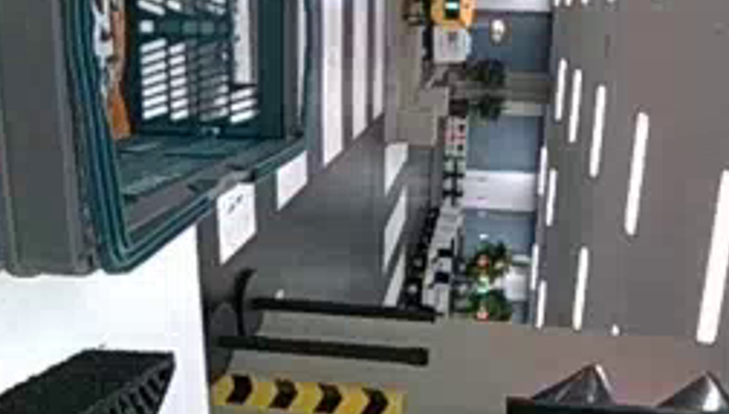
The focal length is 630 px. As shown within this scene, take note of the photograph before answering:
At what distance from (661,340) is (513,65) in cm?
924.7

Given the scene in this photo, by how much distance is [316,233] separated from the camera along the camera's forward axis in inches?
165.57

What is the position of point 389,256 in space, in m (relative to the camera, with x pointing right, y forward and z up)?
(0.312, 7.597, -0.585)

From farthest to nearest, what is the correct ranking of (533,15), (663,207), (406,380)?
(533,15), (663,207), (406,380)

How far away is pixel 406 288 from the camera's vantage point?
30.832 ft

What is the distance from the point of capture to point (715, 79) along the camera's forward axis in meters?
4.250

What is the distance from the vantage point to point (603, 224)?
7444 mm

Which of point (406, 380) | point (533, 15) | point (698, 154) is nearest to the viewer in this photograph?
point (406, 380)

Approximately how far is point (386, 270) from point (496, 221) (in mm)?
5209

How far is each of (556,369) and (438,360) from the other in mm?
533

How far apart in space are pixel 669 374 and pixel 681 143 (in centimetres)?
282.6

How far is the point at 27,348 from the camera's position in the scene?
0.454m

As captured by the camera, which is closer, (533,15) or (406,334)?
(406,334)

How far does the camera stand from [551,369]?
2.804 meters

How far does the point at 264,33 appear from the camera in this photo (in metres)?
0.503

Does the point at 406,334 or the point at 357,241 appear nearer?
the point at 406,334

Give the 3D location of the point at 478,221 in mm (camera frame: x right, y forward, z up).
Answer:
(2261, 12246, -279)

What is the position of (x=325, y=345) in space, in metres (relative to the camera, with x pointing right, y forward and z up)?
(-0.149, 2.561, -0.553)

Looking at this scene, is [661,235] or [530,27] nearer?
[661,235]

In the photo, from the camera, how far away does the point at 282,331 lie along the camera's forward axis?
3188 mm

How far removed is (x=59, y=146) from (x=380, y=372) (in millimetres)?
2656

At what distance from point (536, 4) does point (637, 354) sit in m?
9.607

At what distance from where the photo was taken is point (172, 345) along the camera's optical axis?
671mm
